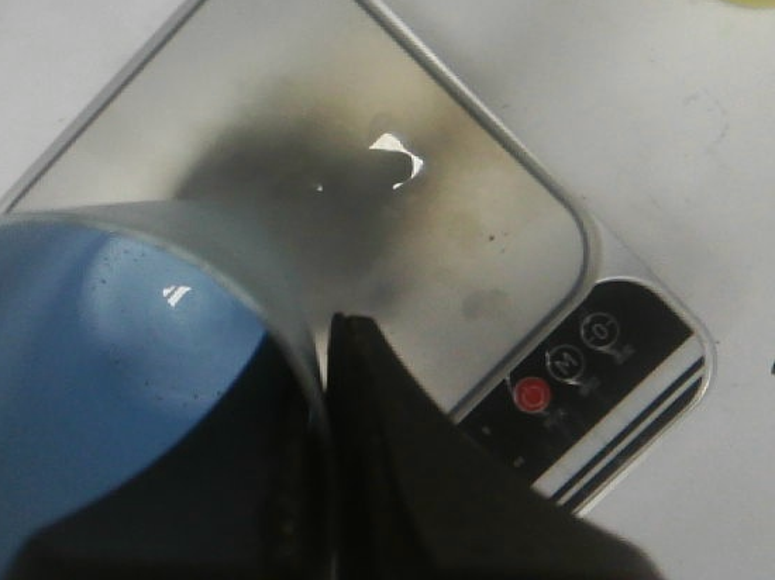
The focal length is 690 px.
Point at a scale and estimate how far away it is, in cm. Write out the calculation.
Pixel: (285, 104)
Opposite edges: (135, 54), (604, 488)
Span in the image = √((604 − 135)² + (488 − 54)²) = 639 px
Physical span ≈ 19.4 cm
Depth = focal length × physical span / span in the image = 690 × 19.4 / 639 = 20.9 cm
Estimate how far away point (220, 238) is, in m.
0.200
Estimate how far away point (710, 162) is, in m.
0.229
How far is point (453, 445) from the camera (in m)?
0.080
